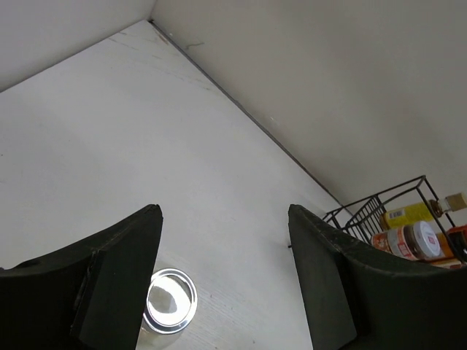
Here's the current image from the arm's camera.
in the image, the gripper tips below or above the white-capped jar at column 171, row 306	Above
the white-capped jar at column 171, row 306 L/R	Left
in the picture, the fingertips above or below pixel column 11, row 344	Above
